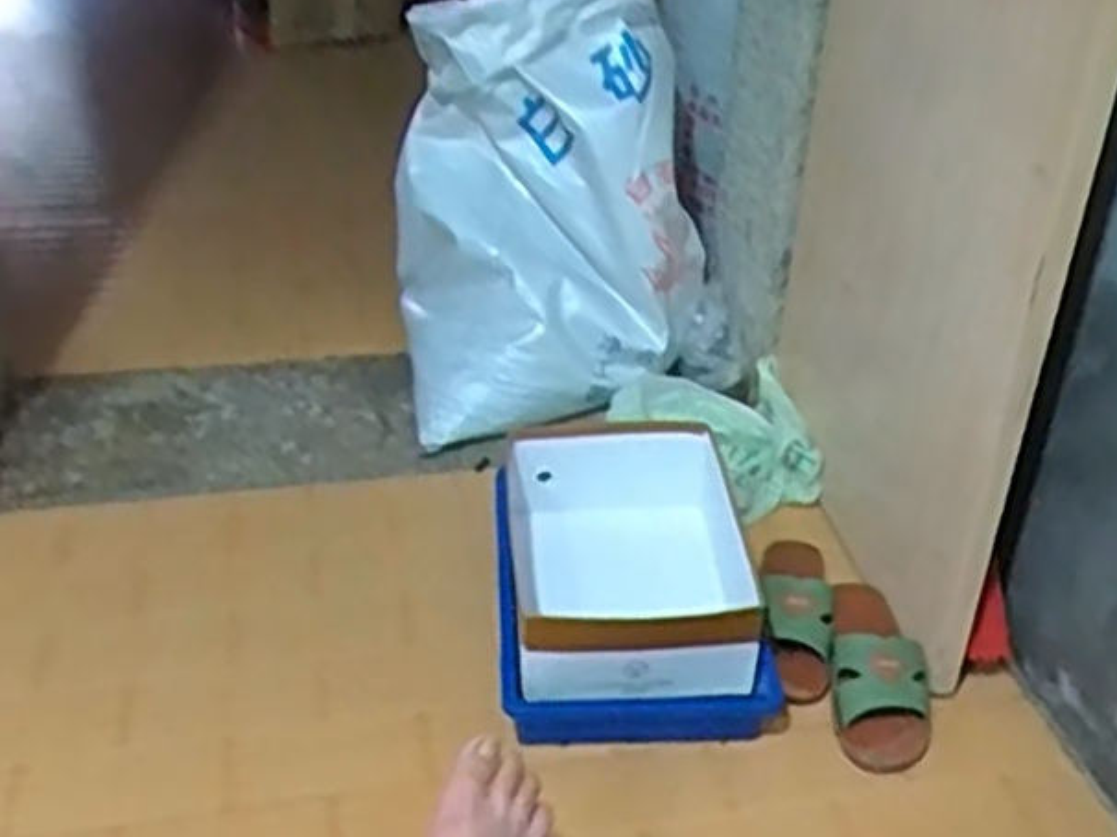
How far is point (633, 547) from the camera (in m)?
1.219
